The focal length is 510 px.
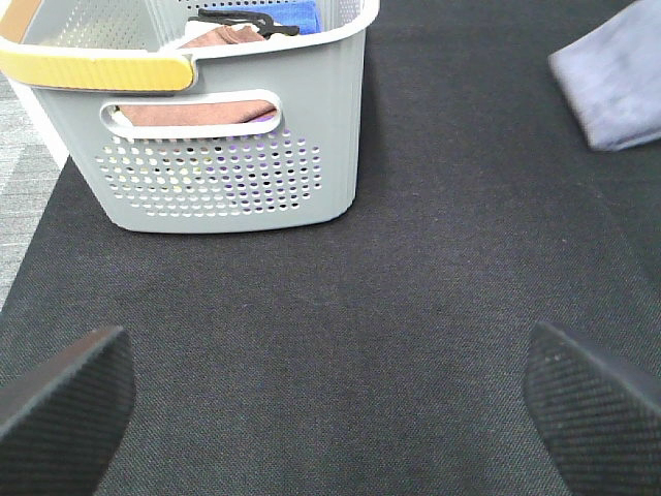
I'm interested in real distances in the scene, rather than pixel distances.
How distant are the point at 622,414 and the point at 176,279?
1.243 ft

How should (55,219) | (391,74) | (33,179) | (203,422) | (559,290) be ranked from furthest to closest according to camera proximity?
(33,179), (391,74), (55,219), (559,290), (203,422)

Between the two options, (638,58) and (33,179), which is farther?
(33,179)

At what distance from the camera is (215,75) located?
308 mm

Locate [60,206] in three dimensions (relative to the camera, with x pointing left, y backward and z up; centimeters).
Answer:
(25.0, -47.9, 1.8)

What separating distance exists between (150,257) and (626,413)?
1.327ft

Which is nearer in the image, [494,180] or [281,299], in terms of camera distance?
[281,299]

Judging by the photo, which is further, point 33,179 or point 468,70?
point 33,179

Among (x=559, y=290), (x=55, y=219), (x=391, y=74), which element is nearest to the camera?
(x=559, y=290)

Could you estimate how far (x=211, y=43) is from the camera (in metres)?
0.512

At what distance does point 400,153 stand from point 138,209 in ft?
0.811

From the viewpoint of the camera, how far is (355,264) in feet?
1.381

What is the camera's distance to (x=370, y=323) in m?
0.386

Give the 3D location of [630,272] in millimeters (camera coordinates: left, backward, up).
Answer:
(-239, -408, -37)

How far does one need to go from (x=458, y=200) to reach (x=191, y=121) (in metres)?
0.242

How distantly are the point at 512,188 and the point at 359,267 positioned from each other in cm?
16.5

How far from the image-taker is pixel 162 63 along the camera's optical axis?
29.3 centimetres

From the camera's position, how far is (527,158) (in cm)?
49.1

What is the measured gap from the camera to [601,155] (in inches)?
19.36

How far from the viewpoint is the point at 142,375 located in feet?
1.210

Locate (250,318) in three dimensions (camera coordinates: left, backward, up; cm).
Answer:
(6.0, -39.3, -7.2)

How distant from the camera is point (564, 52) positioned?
550 millimetres

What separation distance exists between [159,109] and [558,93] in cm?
42.0
